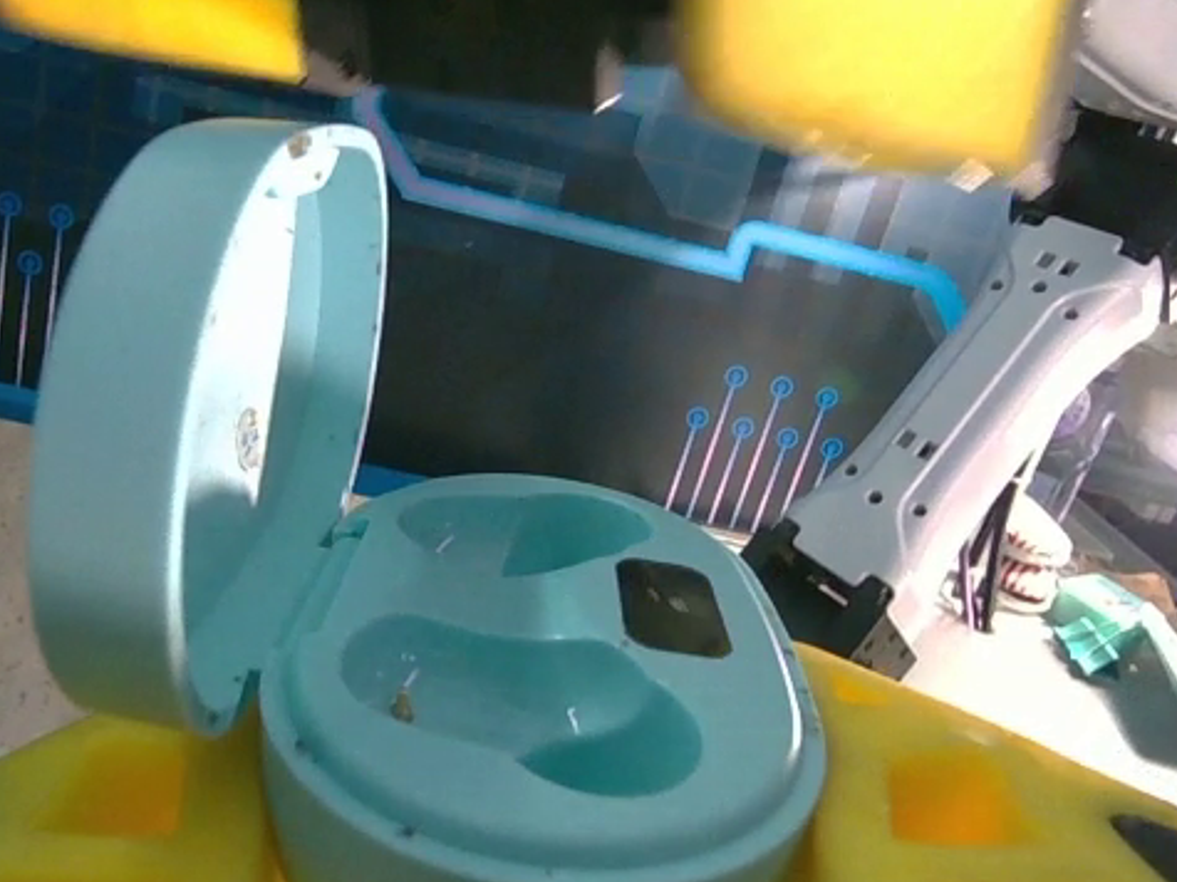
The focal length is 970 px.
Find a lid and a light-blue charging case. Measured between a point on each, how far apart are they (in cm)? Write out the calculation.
Lid: at (142, 489), depth ≈ 5.5 cm
Light-blue charging case: at (501, 769), depth ≈ 5.6 cm
Offset in the image plane ≈ 2.6 cm
Depth offset = 5.6 - 5.5 = 0.1 cm
Straight-line distance = √(offset in the image plane² + depth offset²) = √(2.6² + 0.1²) = 2.6 cm
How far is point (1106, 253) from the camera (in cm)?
41.2
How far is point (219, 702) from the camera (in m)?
0.066
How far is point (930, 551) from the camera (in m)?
0.395
